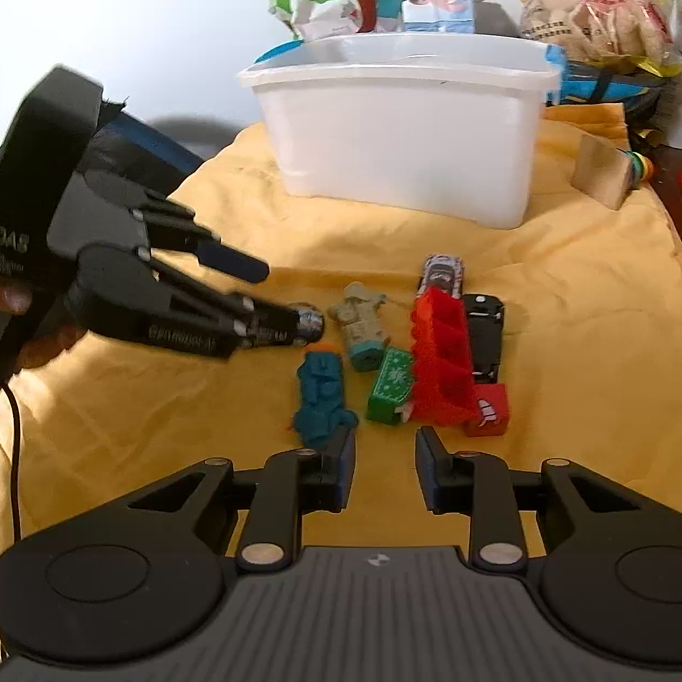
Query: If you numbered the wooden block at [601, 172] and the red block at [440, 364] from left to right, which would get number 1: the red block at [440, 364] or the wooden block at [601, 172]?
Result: the red block
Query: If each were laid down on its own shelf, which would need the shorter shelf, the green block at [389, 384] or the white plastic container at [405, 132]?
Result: the green block
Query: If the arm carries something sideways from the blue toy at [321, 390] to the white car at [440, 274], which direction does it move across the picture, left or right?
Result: right
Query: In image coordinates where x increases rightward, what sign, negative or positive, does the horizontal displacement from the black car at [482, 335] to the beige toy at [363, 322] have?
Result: negative
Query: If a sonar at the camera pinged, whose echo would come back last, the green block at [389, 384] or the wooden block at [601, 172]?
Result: the wooden block
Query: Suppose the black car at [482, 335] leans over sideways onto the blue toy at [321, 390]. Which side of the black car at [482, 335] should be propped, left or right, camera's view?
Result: left
